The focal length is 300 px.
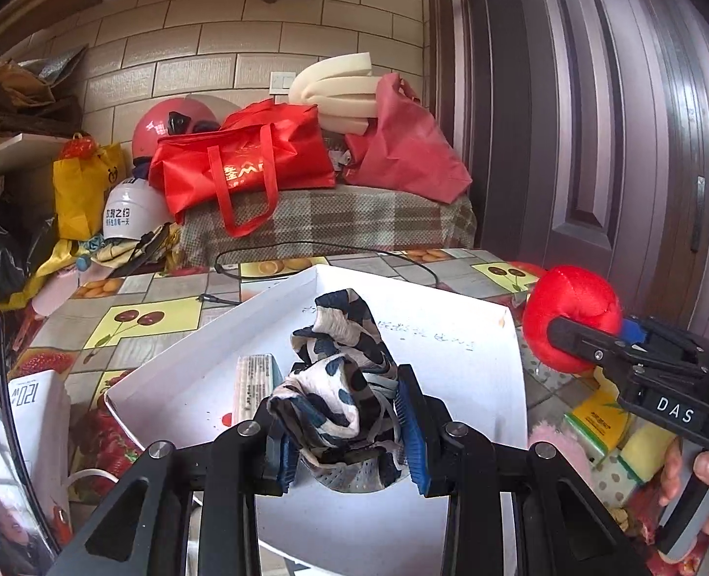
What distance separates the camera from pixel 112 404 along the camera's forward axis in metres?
0.14

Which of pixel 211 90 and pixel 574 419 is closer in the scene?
pixel 574 419

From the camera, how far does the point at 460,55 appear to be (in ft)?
2.27

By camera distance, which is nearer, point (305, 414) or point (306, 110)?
point (305, 414)

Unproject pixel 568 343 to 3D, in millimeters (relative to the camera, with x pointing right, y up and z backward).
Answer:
(122, -30, -139)

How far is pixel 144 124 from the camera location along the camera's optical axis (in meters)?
0.54

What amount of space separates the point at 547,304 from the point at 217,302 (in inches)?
14.86

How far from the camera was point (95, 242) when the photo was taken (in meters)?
0.55

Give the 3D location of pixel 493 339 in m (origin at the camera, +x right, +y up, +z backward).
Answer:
(0.160, -0.057, -0.318)

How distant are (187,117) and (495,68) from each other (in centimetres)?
83.1

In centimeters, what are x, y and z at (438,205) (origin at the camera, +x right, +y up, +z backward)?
(20.5, 20.1, -69.7)

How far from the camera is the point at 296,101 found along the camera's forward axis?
64.5 centimetres

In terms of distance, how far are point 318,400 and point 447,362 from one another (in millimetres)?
215

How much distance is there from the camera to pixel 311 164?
622 millimetres

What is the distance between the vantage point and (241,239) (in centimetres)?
61.6

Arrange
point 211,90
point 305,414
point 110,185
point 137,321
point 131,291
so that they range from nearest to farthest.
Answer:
point 305,414
point 137,321
point 131,291
point 110,185
point 211,90

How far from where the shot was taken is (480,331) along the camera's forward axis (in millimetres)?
323

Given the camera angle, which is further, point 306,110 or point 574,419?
point 306,110

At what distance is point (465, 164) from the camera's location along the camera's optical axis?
2.642ft

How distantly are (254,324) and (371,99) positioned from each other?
0.66m

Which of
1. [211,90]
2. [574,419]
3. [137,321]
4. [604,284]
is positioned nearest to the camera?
[604,284]

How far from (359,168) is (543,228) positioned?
0.56 metres

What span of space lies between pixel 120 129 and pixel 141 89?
14.7 centimetres
